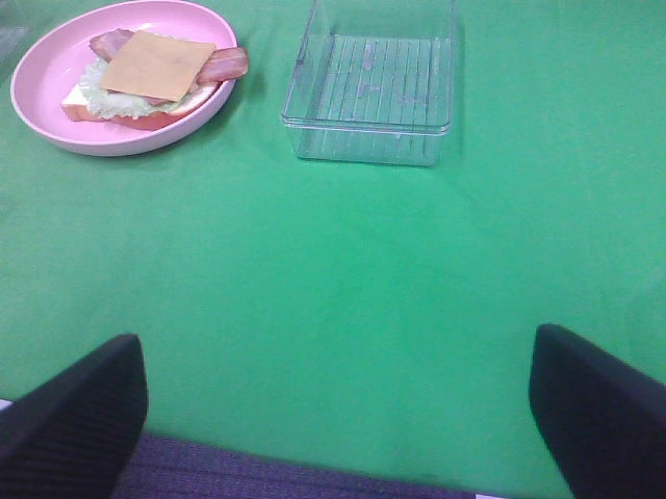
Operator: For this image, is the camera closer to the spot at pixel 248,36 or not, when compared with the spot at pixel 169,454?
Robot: No.
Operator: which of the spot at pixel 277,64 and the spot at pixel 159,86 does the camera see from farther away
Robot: The spot at pixel 277,64.
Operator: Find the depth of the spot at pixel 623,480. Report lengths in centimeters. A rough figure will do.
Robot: 9 cm.
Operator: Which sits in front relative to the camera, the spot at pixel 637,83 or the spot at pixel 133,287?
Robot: The spot at pixel 133,287.
